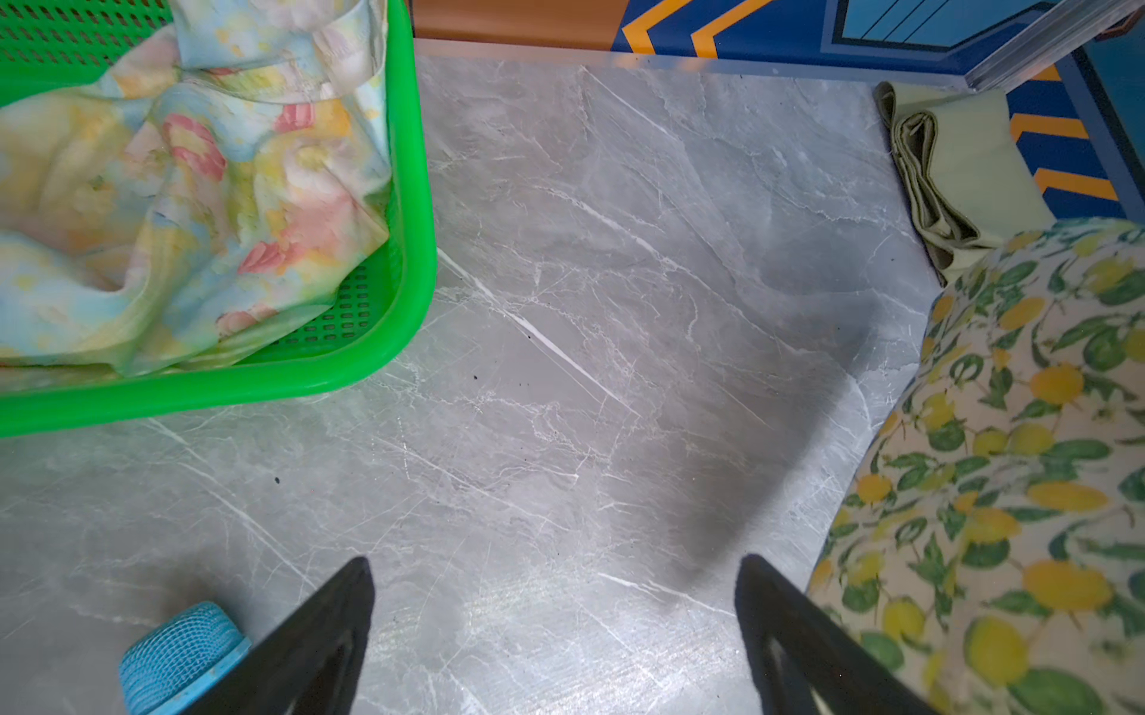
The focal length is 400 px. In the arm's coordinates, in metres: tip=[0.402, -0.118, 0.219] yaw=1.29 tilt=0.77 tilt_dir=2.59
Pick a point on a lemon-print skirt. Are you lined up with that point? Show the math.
Lemon-print skirt: at (1035, 368)
Where the gripper would land if lowered straight down: (488, 506)
Error right in the picture ≈ 0.211 m
Error up in the picture ≈ 0.062 m
Picture right, in the arm's axes = (cos(yaw), sin(yaw)) = (cos(1.29), sin(1.29)) = (0.277, 0.961)
Picture up, in the arm's axes = (-sin(yaw), cos(yaw)) = (-0.961, 0.277)
Move = error right × picture right + error up × picture up = 0.211 × (0.277, 0.961) + 0.062 × (-0.961, 0.277) = (-0.001, 0.220) m
Target = tip + move = (0.402, -0.118) + (-0.001, 0.220) = (0.401, 0.102) m
Length of the move = √((-0.001)² + 0.220²) = 0.220 m
Lined up (within 0.02 m)? 0.220 ≥ 0.02, so no
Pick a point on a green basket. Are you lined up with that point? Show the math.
Green basket: at (376, 296)
Where the gripper would land if lowered straight down: (488, 506)
Error right in the picture ≈ -0.087 m
Error up in the picture ≈ 0.137 m
Picture right, in the arm's axes = (cos(yaw), sin(yaw)) = (cos(1.29), sin(1.29)) = (0.277, 0.961)
Picture up, in the arm's axes = (-sin(yaw), cos(yaw)) = (-0.961, 0.277)
Move = error right × picture right + error up × picture up = -0.087 × (0.277, 0.961) + 0.137 × (-0.961, 0.277) = (-0.156, -0.046) m
Target = tip + move = (0.402, -0.118) + (-0.156, -0.046) = (0.246, -0.164) m
Length of the move = √((-0.156)² + (-0.046)²) = 0.163 m
Lined up (within 0.02 m)? 0.163 ≥ 0.02, so no
